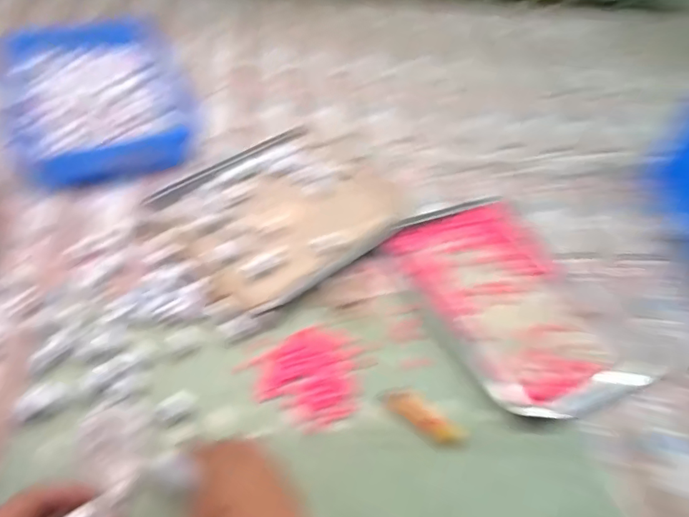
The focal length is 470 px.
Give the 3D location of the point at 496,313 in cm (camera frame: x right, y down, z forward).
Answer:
(18.5, 7.3, 62.0)

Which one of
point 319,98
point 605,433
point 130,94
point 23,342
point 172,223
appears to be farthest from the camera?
point 319,98

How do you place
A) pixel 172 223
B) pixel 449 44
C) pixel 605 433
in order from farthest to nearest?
1. pixel 449 44
2. pixel 172 223
3. pixel 605 433

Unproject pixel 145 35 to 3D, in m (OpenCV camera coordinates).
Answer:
(-0.402, -0.441, 0.937)

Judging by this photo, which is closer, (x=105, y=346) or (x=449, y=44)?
(x=105, y=346)

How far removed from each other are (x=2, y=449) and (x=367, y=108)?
2.543 feet

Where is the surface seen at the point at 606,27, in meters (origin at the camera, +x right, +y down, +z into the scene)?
(0.669, -0.596, 1.433)

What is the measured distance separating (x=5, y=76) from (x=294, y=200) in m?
0.545

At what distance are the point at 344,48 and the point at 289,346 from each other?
2.453 ft

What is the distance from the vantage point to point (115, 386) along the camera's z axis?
0.450 metres

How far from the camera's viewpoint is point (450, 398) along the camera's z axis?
0.519m

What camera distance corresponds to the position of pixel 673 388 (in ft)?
1.939

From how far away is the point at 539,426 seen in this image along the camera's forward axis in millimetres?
519

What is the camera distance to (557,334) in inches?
24.06

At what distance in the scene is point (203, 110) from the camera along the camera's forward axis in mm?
824

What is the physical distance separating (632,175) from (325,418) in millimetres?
687

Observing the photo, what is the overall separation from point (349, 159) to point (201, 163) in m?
0.232

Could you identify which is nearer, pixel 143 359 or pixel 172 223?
pixel 143 359

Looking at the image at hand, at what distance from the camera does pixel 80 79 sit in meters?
0.759

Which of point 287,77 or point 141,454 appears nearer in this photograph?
point 141,454

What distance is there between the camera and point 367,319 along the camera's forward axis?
1.912 feet

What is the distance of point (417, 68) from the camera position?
39.83 inches

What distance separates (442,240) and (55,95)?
64.7 centimetres
